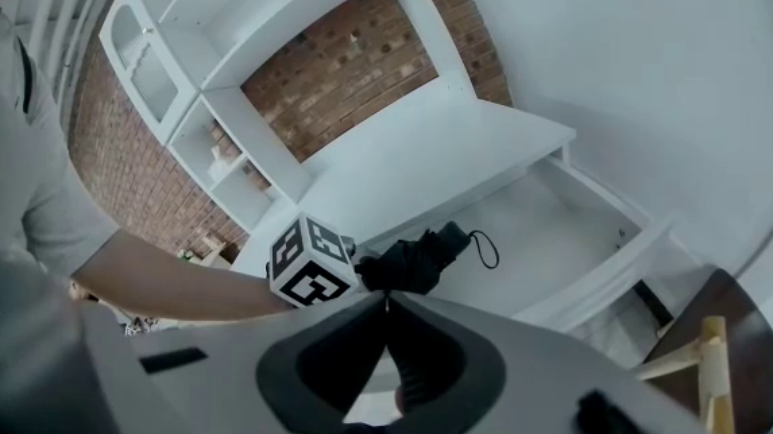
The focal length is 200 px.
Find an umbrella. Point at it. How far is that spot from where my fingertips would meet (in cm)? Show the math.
Where the fingertips would meet: at (373, 286), depth ≈ 10.7 cm
Umbrella: at (416, 260), depth ≈ 24.5 cm
Ahead = object depth - fingertip depth = 24.5 - 10.7 = 13.8 cm
Right of the fingertips ≈ 4.5 cm
Down from the fingertips ≈ 3.5 cm
Straight-line distance = √(ahead² + right² + down²) = √(13.8² + 4.5² + 3.5²) = 14.9 cm
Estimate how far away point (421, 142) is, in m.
0.520
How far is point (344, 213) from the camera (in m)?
0.457
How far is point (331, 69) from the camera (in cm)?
76.3
